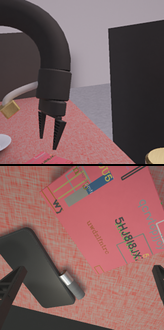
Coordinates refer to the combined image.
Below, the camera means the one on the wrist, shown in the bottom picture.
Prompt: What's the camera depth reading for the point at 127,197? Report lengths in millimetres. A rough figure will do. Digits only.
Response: 116

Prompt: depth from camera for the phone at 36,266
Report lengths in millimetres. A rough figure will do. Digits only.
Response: 207

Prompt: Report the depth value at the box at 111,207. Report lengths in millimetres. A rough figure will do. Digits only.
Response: 124

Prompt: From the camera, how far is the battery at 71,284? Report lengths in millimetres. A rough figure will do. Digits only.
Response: 200

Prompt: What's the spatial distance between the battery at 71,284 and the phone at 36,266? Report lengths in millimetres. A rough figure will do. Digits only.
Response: 57

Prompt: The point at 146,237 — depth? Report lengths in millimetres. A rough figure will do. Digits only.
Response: 128

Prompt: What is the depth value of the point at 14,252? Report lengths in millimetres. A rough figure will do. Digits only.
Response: 204

